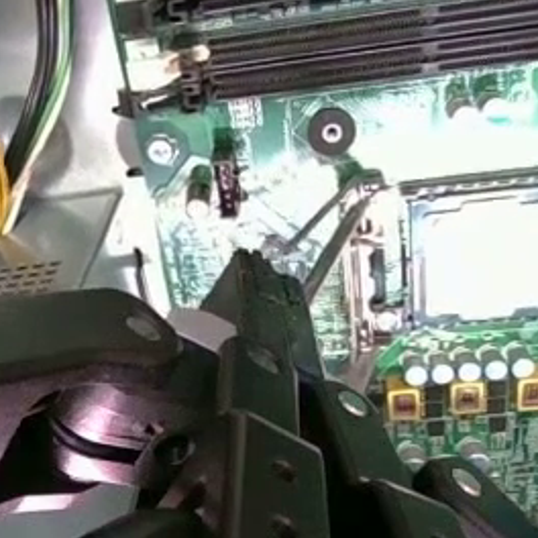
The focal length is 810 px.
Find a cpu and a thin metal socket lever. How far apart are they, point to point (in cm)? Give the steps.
Cpu: pixel (490, 253), depth: about 21.1 cm
Thin metal socket lever: pixel (339, 243), depth: about 21.2 cm
Gap across the image: about 4.0 cm
Depth gap = 21.2 - 21.1 = 0.1 cm
Distance = sqrt(gap across the image^2 + depth gap^2) = sqrt(4.0^2 + 0.1^2) = 4.0 cm
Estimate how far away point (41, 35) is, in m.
0.19
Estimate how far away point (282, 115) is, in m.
0.20
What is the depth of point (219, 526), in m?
0.08
